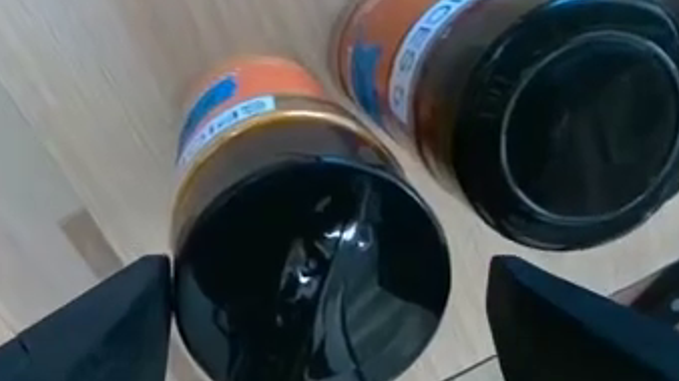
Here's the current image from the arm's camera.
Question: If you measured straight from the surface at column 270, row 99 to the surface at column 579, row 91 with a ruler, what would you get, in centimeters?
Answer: 5.6 centimeters

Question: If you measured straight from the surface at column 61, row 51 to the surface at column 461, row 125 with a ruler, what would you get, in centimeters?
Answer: 13.2 centimeters

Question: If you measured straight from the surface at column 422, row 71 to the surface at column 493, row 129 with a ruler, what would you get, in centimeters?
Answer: 2.4 centimeters

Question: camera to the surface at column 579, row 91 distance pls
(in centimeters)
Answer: 10.7 centimeters

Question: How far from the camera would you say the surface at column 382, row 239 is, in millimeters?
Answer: 99 millimeters

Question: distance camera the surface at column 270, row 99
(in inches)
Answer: 5.1 inches

